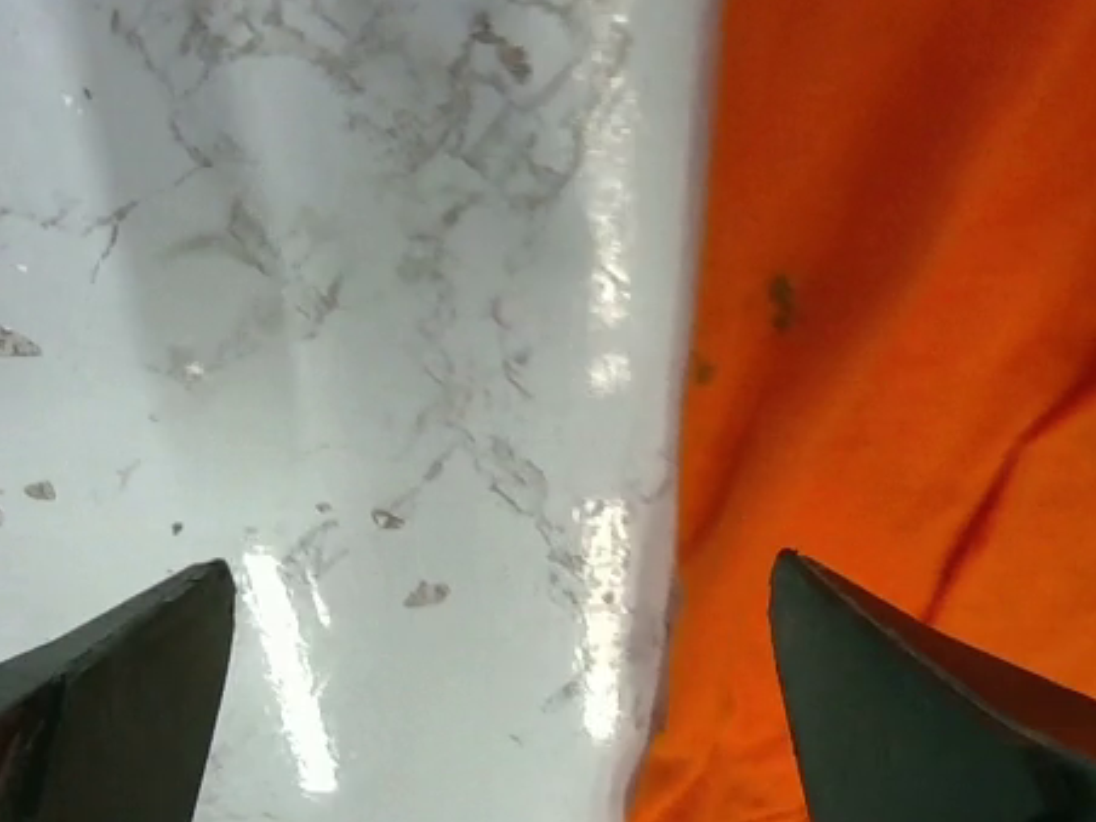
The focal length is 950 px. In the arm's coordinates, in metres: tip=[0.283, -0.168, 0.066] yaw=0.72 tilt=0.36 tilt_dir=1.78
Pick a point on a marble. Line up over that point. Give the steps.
Marble: at (180, 221)
Spot straight below the gripper: (451, 408)
Error right in the image ≈ -0.046 m
Error up in the image ≈ 0.043 m
Image right, in the arm's axes = (cos(yaw), sin(yaw)) = (cos(0.72), sin(0.72)) = (0.752, 0.659)
Image up, in the arm's axes = (-sin(yaw), cos(yaw)) = (-0.659, 0.752)
Move = error right × image right + error up × image up = -0.046 × (0.752, 0.659) + 0.043 × (-0.659, 0.752) = (-0.063, 0.002) m
Goal = tip + move = (0.283, -0.168) + (-0.063, 0.002) = (0.220, -0.166) m
Length of the move = √((-0.063)² + 0.002²) = 0.063 m
Lined up to begin with (within 0.02 m)? 0.063 ≥ 0.02, so no
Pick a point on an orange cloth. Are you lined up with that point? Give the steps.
Orange cloth: at (983, 360)
Spot straight below the gripper: (451, 408)
Error right in the image ≈ 0.115 m
Error up in the image ≈ 0.004 m
Image right, in the arm's axes = (cos(yaw), sin(yaw)) = (cos(0.72), sin(0.72)) = (0.752, 0.659)
Image up, in the arm's axes = (-sin(yaw), cos(yaw)) = (-0.659, 0.752)
Move = error right × image right + error up × image up = 0.115 × (0.752, 0.659) + 0.004 × (-0.659, 0.752) = (0.084, 0.079) m
Goal = tip + move = (0.283, -0.168) + (0.084, 0.079) = (0.367, -0.089) m
Length of the move = √(0.084² + 0.079²) = 0.115 m
Lined up (within 0.02 m)? 0.115 ≥ 0.02, so no
